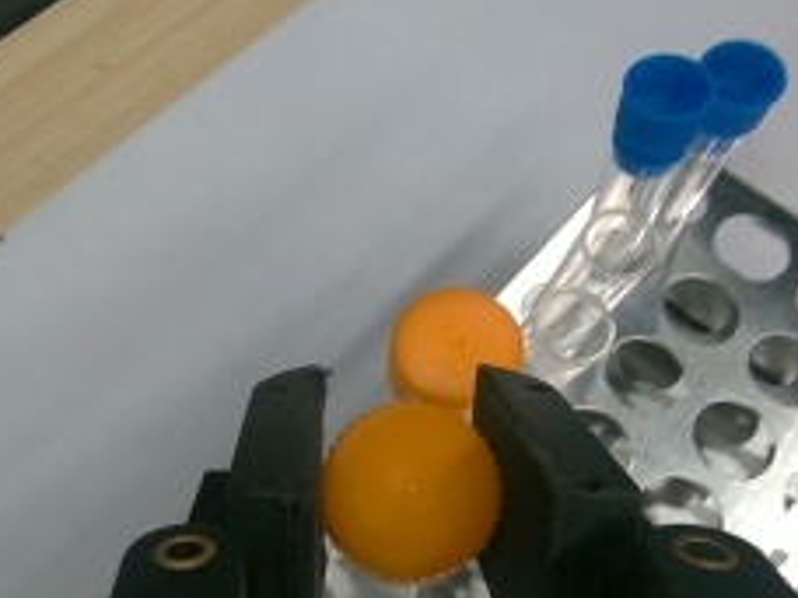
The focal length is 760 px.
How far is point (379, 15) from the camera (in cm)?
31.2
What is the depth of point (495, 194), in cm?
28.1
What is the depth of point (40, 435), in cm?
24.6
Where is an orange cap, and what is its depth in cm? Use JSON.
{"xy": [407, 466], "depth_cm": 8.9}
